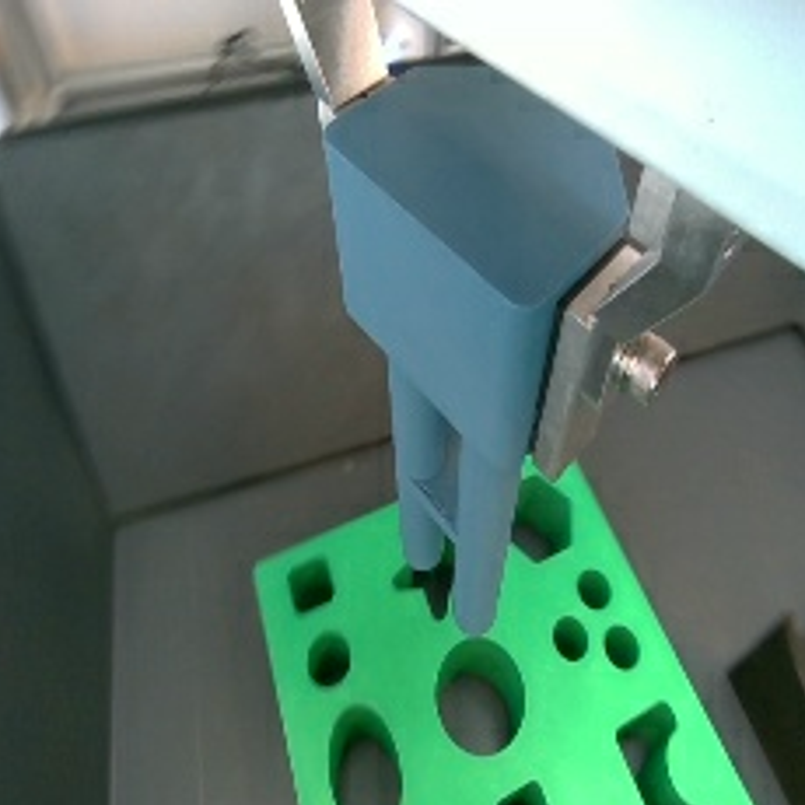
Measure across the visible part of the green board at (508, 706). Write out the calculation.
Physical size ≈ 23.3 cm
Endpoints: (290, 753), (681, 670)
Apparent size = √((681 − 290)² + (753 − 670)²) = 400 px
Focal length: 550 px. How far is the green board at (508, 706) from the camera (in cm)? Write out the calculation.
Distance from the camera = focal length × physical size ÷ apparent size = 550 × 23.3 ÷ 400 = 32.0 cm
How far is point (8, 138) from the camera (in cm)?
36.9
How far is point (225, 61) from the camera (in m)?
0.776
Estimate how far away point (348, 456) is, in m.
0.455
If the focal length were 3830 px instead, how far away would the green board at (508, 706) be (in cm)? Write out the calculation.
Distance from the camera = focal length × physical size ÷ apparent size = 3830 × 23.3 ÷ 400 = 223.1 cm
